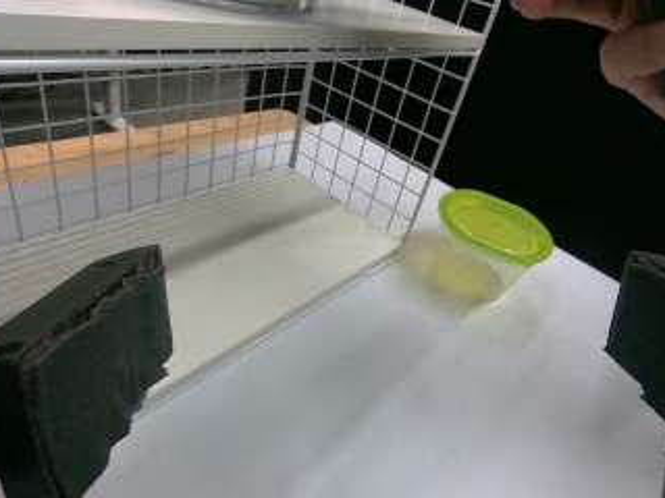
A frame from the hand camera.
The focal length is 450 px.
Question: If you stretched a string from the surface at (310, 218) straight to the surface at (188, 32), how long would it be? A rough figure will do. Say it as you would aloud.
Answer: twenty-seven centimetres

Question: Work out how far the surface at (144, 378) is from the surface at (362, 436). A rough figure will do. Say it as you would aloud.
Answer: twenty-one centimetres

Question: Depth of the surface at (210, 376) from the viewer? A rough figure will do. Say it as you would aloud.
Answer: twenty-eight centimetres

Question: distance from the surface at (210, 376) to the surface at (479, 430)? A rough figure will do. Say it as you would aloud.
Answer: seventeen centimetres

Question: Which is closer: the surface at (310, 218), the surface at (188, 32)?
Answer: the surface at (188, 32)

